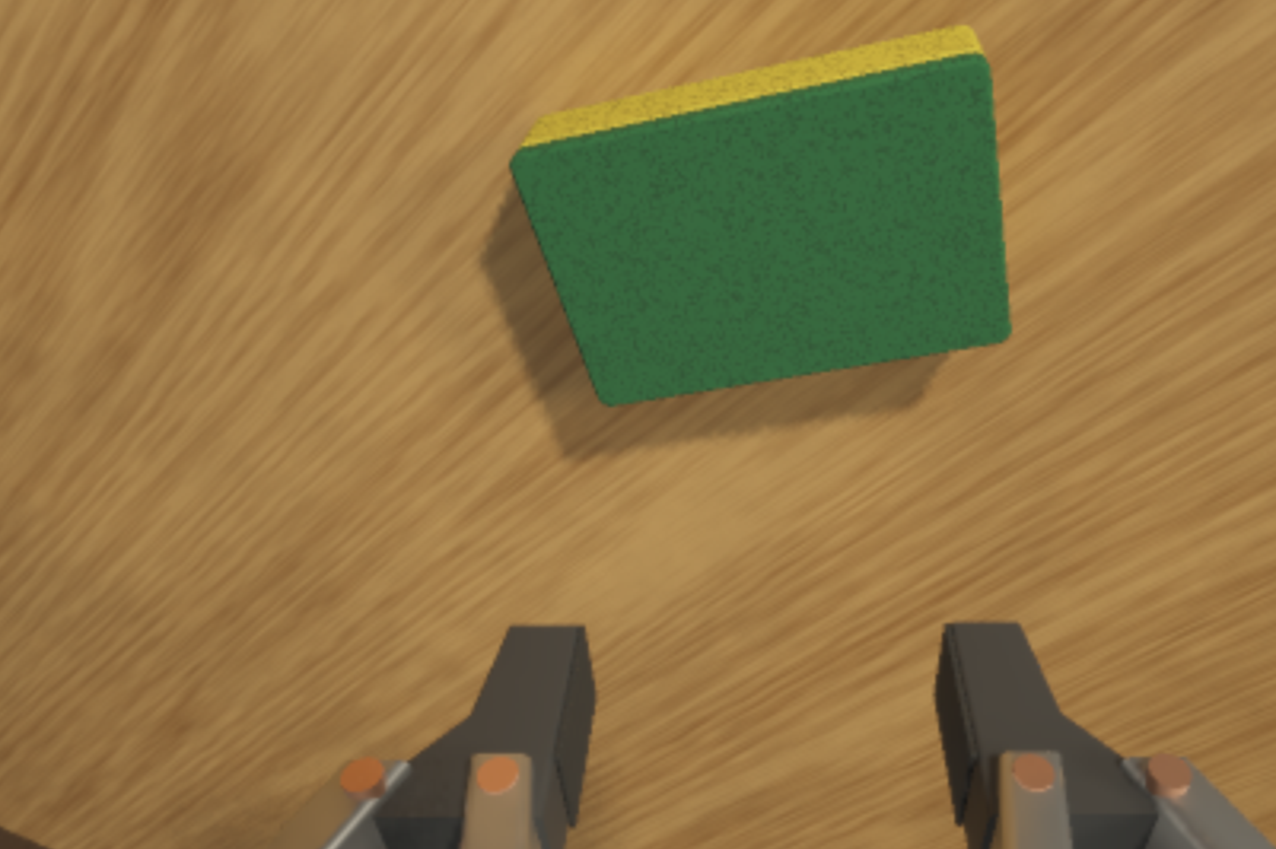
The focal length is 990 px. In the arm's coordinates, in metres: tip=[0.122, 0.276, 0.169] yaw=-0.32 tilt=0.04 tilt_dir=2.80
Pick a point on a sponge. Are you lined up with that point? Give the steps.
Sponge: pixel (778, 220)
Where the gripper would land: (785, 278)
Error right in the picture ≈ -0.002 m
Error up in the picture ≈ 0.014 m
Picture right, in the arm's axes = (cos(yaw), sin(yaw)) = (cos(-0.32), sin(-0.32)) = (0.949, -0.315)
Picture up, in the arm's axes = (-sin(yaw), cos(yaw)) = (0.315, 0.949)
Move = error right × picture right + error up × picture up = -0.002 × (0.949, -0.315) + 0.014 × (0.315, 0.949) = (0.003, 0.014) m
Goal = tip + move = (0.122, 0.276) + (0.003, 0.014) = (0.125, 0.290) m
Length of the move = √(0.003² + 0.014²) = 0.014 m
Lined up (within 0.02 m)? 0.014 < 0.02, so yes
